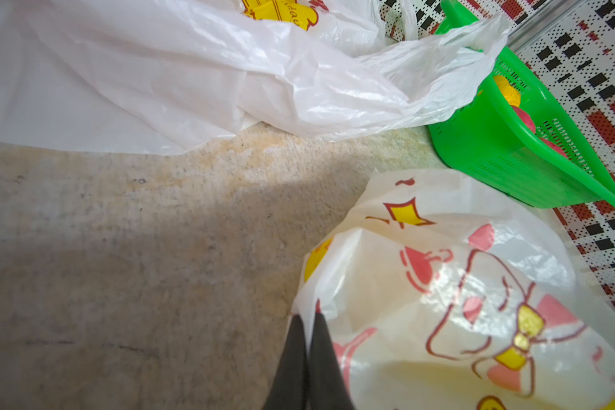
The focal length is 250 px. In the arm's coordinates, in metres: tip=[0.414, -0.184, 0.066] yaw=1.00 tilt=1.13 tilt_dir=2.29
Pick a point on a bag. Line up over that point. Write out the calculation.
Bag: pixel (465, 321)
Spot straight below the gripper: (255, 336)
Error right in the picture ≈ 0.054 m
Error up in the picture ≈ 0.001 m
Picture right, in the arm's axes = (cos(yaw), sin(yaw)) = (cos(1.00), sin(1.00)) = (0.540, 0.841)
Picture up, in the arm's axes = (-sin(yaw), cos(yaw)) = (-0.841, 0.540)
Move = error right × picture right + error up × picture up = 0.054 × (0.540, 0.841) + 0.001 × (-0.841, 0.540) = (0.028, 0.046) m
New position = tip + move = (0.414, -0.184) + (0.028, 0.046) = (0.442, -0.138) m
Distance to move = √(0.028² + 0.046²) = 0.054 m
Lined up before moving (within 0.02 m)? 0.054 ≥ 0.02, so no
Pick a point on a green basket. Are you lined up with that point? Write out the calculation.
Green basket: pixel (484, 142)
Spot straight below the gripper: (255, 336)
Error right in the picture ≈ 0.231 m
Error up in the picture ≈ 0.186 m
Picture right, in the arm's axes = (cos(yaw), sin(yaw)) = (cos(1.00), sin(1.00)) = (0.540, 0.841)
Picture up, in the arm's axes = (-sin(yaw), cos(yaw)) = (-0.841, 0.540)
Move = error right × picture right + error up × picture up = 0.231 × (0.540, 0.841) + 0.186 × (-0.841, 0.540) = (-0.032, 0.295) m
New position = tip + move = (0.414, -0.184) + (-0.032, 0.295) = (0.382, 0.111) m
Distance to move = √((-0.032)² + 0.295²) = 0.297 m
Lined up (within 0.02 m)? 0.297 ≥ 0.02, so no
